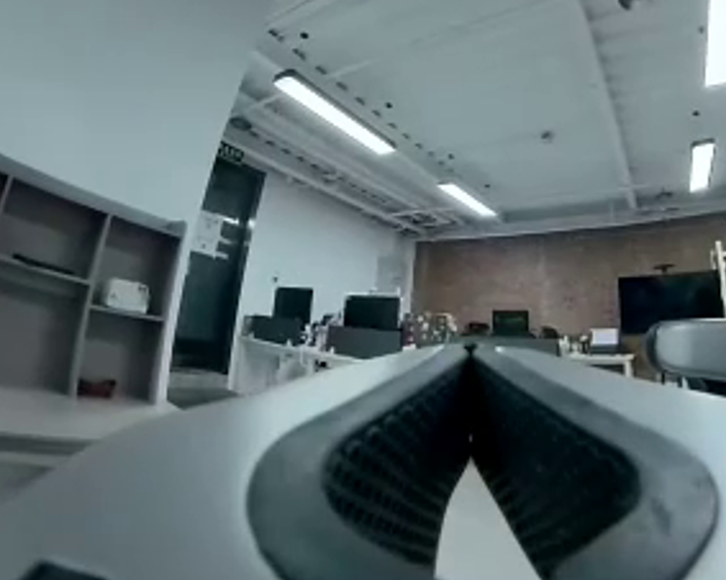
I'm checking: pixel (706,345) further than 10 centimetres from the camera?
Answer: yes
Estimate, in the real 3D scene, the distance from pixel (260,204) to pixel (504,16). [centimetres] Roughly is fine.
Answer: Somewhere around 363 centimetres.
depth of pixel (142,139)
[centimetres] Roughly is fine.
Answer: Somewhere near 130 centimetres.
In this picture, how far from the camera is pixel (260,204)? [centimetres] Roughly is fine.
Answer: 472 centimetres, roughly.
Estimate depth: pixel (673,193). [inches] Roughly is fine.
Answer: It's roughly 151 inches from the lens.
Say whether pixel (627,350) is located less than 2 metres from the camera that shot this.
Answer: no
